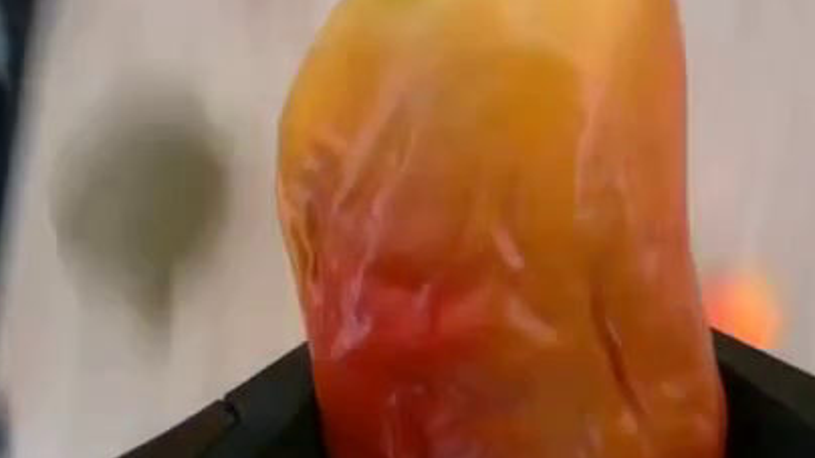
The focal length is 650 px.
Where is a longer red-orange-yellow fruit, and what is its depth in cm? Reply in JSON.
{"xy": [495, 249], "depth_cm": 6.6}
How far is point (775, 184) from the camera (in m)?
0.215
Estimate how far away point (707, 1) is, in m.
0.230
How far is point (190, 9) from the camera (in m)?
0.288
